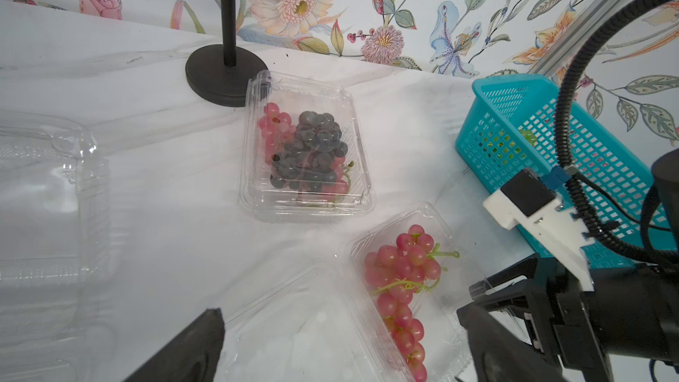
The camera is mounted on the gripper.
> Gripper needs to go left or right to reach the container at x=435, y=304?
Right
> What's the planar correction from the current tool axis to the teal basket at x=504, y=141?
22.6cm right, 2.6cm down
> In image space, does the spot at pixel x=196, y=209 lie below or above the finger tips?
Above
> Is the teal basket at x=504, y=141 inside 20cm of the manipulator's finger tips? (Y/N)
N
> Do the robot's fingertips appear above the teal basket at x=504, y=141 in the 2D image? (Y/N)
N
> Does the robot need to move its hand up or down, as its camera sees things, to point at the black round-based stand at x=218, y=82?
Up
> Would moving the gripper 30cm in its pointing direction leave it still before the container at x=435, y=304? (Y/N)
N
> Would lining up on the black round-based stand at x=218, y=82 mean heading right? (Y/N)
N
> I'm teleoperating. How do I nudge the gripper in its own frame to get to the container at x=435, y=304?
10.0cm right, 15.5cm down, 13.1cm forward
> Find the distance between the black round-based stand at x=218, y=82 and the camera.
33.1cm
